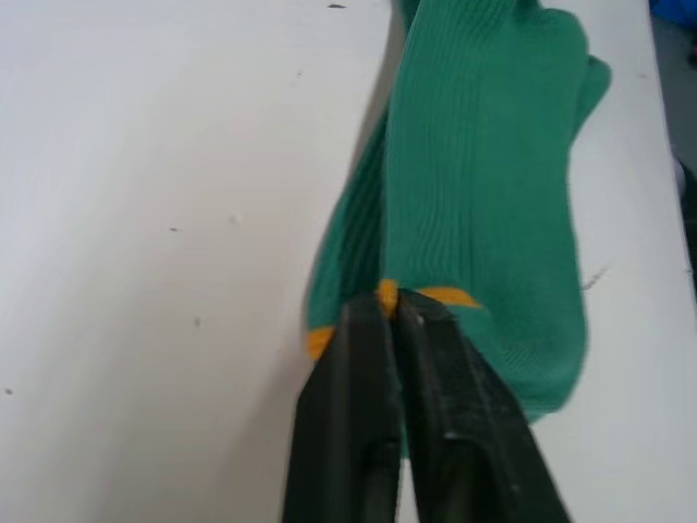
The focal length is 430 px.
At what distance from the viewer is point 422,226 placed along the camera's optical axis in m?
0.126

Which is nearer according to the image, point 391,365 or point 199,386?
point 391,365

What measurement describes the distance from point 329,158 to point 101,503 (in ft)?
0.385

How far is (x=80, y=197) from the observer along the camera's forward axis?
128mm

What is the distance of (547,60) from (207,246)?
155 millimetres

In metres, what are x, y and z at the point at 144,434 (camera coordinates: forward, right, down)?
(0.106, -0.051, 0.043)

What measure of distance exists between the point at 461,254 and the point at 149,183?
9.9 cm

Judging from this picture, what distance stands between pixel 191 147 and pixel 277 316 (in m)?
0.065

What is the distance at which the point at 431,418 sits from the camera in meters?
0.061

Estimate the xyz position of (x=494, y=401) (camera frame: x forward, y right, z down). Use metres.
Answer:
(0.064, 0.022, 0.021)

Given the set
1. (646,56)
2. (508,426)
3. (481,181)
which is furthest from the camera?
(646,56)

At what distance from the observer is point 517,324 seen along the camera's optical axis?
0.125 m

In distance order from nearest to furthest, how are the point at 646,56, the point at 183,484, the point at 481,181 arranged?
the point at 183,484 → the point at 481,181 → the point at 646,56

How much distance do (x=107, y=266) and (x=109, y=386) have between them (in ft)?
0.110

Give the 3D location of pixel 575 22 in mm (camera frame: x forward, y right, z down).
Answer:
(185, 98, -104)

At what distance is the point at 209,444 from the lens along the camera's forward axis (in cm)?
10.8

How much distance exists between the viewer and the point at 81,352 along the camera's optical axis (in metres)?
0.111

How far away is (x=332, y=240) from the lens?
12.3 centimetres

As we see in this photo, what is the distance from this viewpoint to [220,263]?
0.129 metres

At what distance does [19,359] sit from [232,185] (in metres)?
0.074

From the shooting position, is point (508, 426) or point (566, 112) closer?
point (508, 426)

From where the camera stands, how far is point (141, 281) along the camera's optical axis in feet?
0.399

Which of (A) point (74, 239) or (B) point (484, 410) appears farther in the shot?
(A) point (74, 239)
